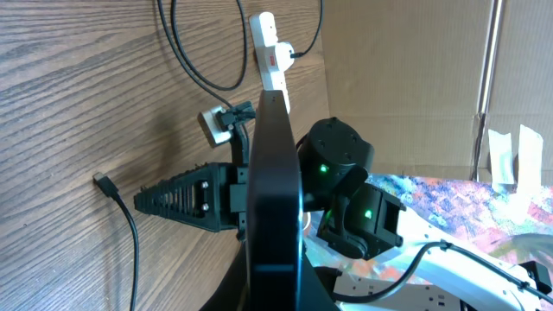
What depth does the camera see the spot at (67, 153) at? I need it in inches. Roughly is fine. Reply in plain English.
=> The distance from the camera to the spot at (67, 153) is 10 in.
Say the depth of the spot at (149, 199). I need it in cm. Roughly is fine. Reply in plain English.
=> The depth of the spot at (149, 199) is 26 cm.
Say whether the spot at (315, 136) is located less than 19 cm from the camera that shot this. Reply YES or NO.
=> NO
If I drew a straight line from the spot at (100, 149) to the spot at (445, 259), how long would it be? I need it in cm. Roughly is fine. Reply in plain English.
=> Measured point to point, the spot at (100, 149) and the spot at (445, 259) are 40 cm apart.
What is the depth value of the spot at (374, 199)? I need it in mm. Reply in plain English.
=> Looking through the camera, the spot at (374, 199) is about 325 mm away.
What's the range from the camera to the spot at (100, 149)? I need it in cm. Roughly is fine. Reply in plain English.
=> The distance from the camera to the spot at (100, 149) is 29 cm.
